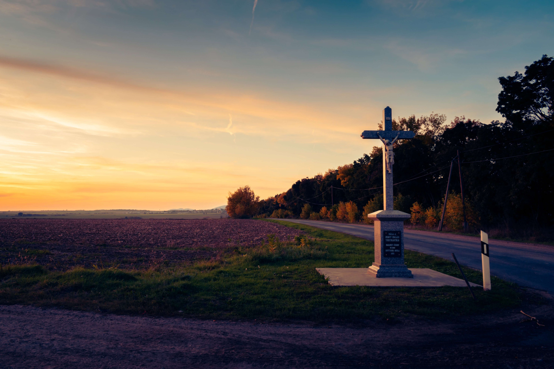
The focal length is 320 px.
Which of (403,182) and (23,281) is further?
(403,182)

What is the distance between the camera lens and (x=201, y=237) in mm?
26609

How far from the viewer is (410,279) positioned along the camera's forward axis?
348 inches

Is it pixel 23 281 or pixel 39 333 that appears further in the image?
pixel 23 281

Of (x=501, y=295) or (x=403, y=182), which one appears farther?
(x=403, y=182)

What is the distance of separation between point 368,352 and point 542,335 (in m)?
3.09

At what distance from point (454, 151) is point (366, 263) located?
2963 centimetres

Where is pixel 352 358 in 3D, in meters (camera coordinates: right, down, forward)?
(0.99, 2.29, 4.20)

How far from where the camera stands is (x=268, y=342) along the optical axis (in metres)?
4.70

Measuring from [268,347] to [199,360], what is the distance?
979 millimetres

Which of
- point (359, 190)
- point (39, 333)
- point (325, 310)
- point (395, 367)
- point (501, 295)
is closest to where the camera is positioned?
point (395, 367)

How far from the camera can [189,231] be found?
110 ft

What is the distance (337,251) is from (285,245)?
2.84 meters

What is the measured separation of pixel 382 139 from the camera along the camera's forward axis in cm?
1034

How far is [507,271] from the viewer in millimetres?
10562

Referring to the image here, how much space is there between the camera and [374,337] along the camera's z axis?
498 centimetres

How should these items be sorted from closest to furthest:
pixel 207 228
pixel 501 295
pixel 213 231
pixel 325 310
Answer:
pixel 325 310 → pixel 501 295 → pixel 213 231 → pixel 207 228

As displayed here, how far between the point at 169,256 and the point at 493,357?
1372 centimetres

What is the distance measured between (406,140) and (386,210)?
4680 centimetres

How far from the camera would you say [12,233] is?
27609 mm

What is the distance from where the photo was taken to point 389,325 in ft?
18.1

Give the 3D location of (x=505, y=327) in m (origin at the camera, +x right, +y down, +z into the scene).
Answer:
(3.93, 2.47, 5.49)

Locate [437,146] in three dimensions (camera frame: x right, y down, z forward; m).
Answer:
(22.37, -5.33, 44.38)
